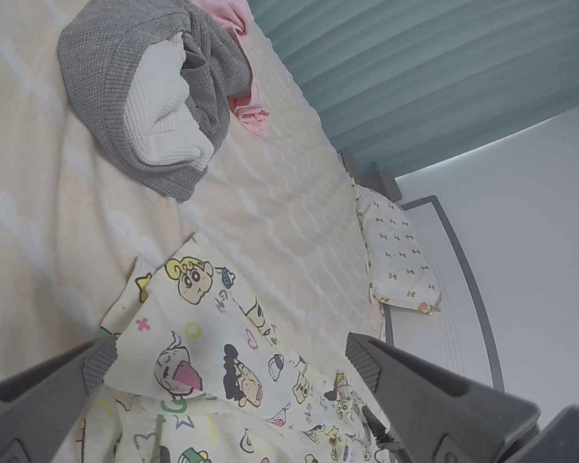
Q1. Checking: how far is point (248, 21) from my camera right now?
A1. Approximately 30.6 centimetres.

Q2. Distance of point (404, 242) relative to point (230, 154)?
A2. Approximately 111.4 centimetres.

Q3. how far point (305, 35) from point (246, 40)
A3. Approximately 103.8 centimetres.

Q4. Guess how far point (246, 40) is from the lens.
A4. Approximately 36.6 centimetres.

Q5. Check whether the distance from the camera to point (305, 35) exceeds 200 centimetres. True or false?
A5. False.

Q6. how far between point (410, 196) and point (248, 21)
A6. Approximately 153.0 centimetres.

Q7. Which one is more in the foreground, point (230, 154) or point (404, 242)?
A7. Point (230, 154).

